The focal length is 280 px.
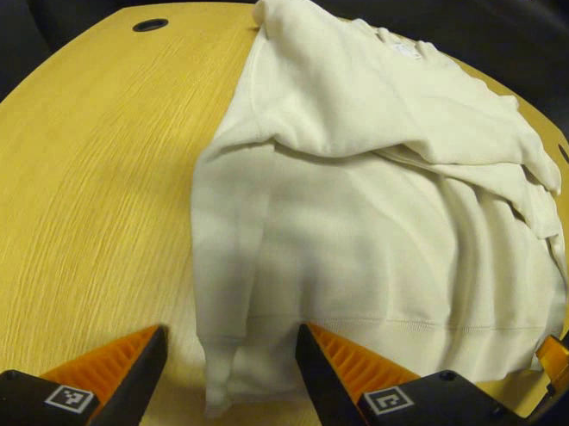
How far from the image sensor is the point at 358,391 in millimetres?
81

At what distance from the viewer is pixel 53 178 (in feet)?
0.51

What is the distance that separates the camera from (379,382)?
0.282 ft

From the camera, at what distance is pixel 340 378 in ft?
0.30

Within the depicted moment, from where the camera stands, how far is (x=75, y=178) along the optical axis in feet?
0.53

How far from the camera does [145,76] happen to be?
216mm

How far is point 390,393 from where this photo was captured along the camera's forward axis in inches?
2.76

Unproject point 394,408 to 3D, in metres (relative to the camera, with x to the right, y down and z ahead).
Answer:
(0.039, 0.069, 0.061)

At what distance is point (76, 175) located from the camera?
161mm

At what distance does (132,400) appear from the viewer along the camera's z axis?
0.07m
